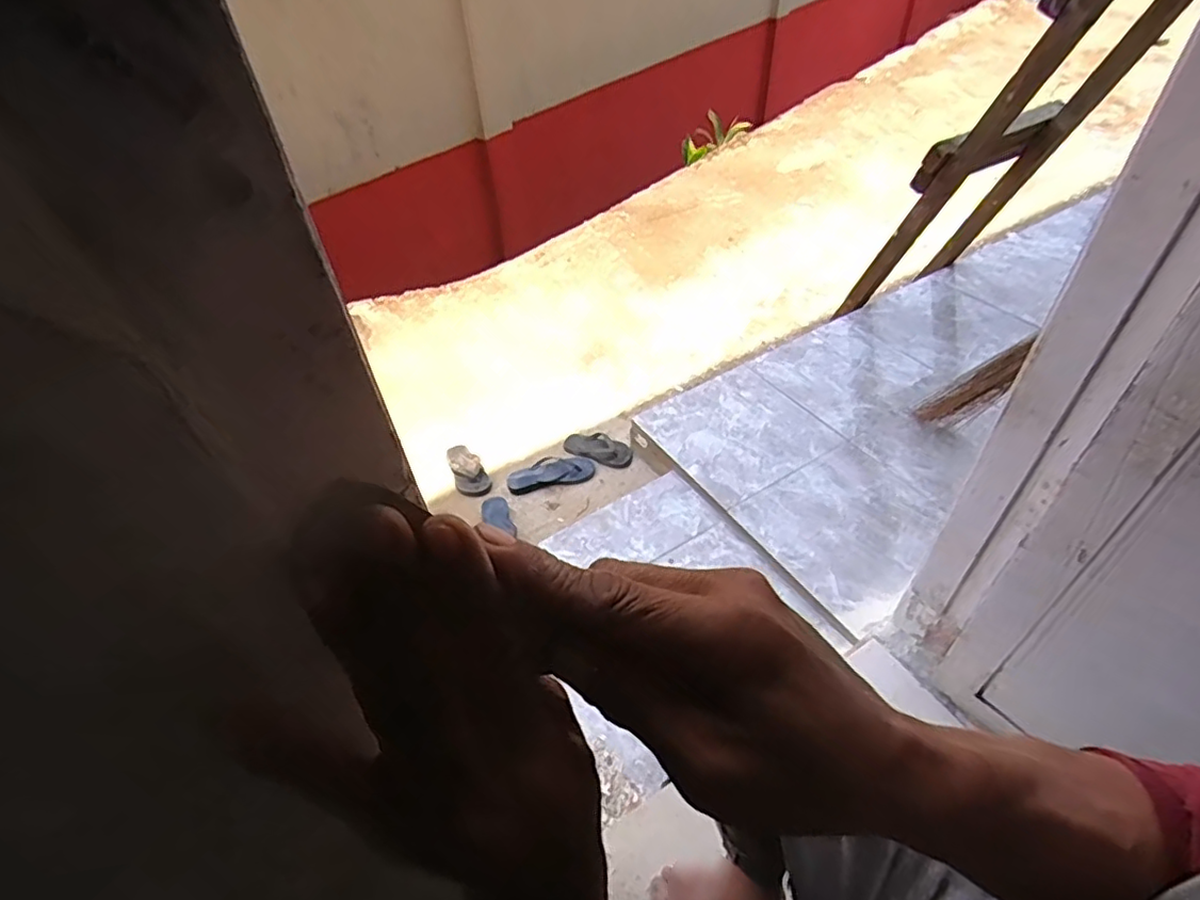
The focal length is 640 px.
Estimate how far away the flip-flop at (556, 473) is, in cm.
171.1
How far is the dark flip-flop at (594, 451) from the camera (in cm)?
177.2
